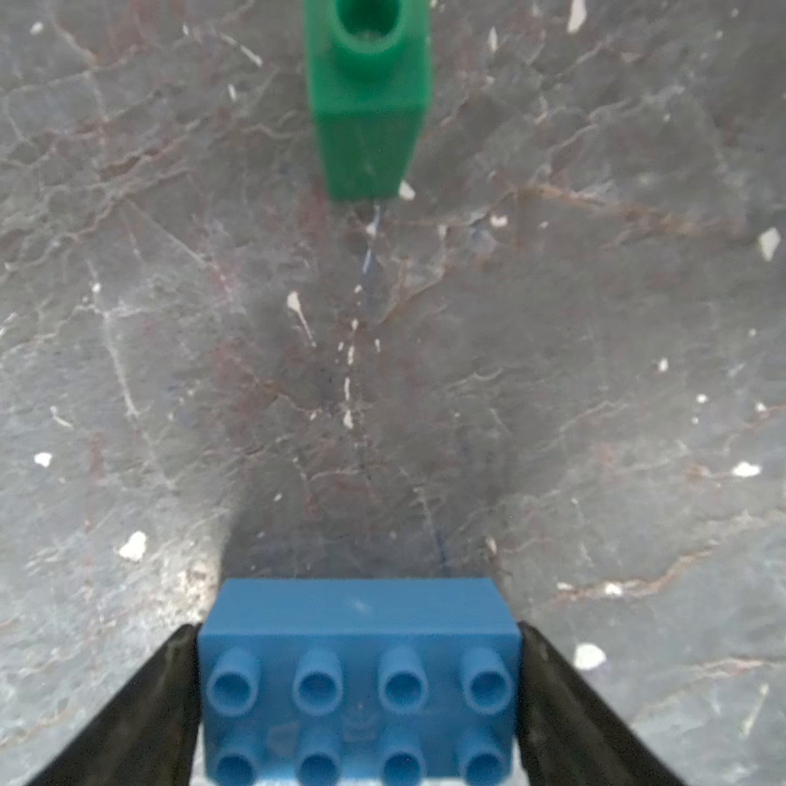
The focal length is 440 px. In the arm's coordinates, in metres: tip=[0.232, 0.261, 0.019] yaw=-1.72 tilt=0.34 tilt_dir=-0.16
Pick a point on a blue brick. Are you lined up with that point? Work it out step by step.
Blue brick: pixel (359, 682)
Spot straight below the gripper: (366, 644)
Error right in the image ≈ -0.001 m
Error up in the image ≈ 0.001 m
Image right, in the arm's axes = (cos(yaw), sin(yaw)) = (cos(-1.72), sin(-1.72)) = (-0.149, -0.989)
Image up, in the arm's axes = (-sin(yaw), cos(yaw)) = (0.989, -0.149)
Move = error right * image right + error up * image up = -0.001 * (-0.149, -0.989) + 0.001 * (0.989, -0.149) = (0.001, 0.001) m
New position = tip + move = (0.232, 0.261) + (0.001, 0.001) = (0.233, 0.262) m
Distance to move = sqrt(0.001^2 + 0.001^2) = 0.001 m
Lined up (within 0.02 m)? 0.001 < 0.02, so yes
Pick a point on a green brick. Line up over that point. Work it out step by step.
Green brick: pixel (372, 103)
Spot straight below the gripper: (366, 644)
Error right in the image ≈ 0.000 m
Error up in the image ≈ 0.089 m
Image right, in the arm's axes = (cos(yaw), sin(yaw)) = (cos(-1.72), sin(-1.72)) = (-0.149, -0.989)
Image up, in the arm's axes = (-sin(yaw), cos(yaw)) = (0.989, -0.149)
Move = error right * image right + error up * image up = 0.000 * (-0.149, -0.989) + 0.089 * (0.989, -0.149) = (0.088, -0.013) m
New position = tip + move = (0.232, 0.261) + (0.088, -0.013) = (0.320, 0.248) m
Distance to move = sqrt(0.088^2 + (-0.013)^2) = 0.089 m
Lined up before the move (within 0.02 m)? 0.089 >= 0.02, so no
